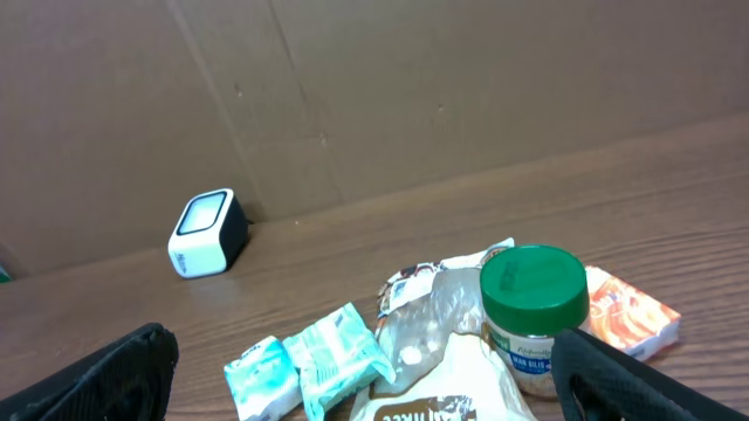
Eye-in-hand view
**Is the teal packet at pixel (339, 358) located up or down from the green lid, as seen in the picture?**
Down.

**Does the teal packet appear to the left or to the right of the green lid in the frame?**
Left.

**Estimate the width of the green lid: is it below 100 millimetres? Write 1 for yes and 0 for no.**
1

